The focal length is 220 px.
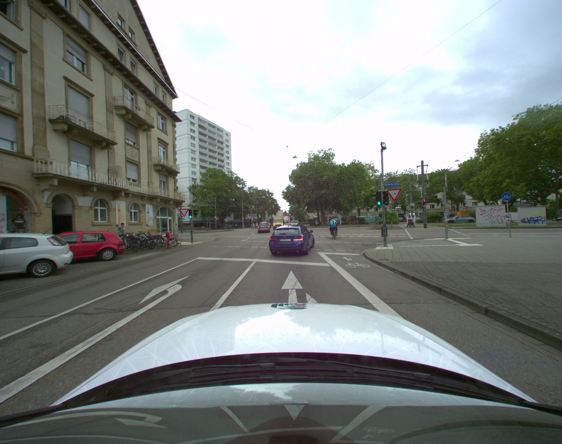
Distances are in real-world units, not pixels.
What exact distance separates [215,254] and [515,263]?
1168 cm

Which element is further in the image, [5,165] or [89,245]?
[5,165]

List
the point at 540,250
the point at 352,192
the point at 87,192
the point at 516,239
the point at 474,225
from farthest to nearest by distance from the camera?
the point at 352,192 → the point at 474,225 → the point at 87,192 → the point at 516,239 → the point at 540,250

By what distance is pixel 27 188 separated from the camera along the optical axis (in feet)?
40.5

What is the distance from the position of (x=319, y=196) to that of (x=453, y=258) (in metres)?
52.6

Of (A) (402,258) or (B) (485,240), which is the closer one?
(A) (402,258)

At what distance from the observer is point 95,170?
16837 mm

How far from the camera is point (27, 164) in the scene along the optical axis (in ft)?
40.7

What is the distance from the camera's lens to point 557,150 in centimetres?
3607

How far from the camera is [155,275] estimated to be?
728cm

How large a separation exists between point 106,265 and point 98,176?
36.1 feet

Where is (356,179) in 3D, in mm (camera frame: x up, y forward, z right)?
(10616, 53972, 19027)

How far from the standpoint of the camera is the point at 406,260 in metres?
7.18

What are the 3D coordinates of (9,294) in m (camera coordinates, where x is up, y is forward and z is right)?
(-1.93, 6.02, -7.33)

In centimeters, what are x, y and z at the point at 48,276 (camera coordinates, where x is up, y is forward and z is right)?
(-189, 776, -810)

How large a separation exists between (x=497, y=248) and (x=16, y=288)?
16874 mm

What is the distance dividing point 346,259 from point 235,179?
7151 centimetres

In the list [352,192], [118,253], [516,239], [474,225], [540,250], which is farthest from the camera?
[352,192]

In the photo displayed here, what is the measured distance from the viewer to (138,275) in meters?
7.37

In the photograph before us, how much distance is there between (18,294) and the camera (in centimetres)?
602

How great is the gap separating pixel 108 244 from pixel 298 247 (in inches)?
362

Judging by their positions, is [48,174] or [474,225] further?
[474,225]

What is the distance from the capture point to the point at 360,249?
11606 mm
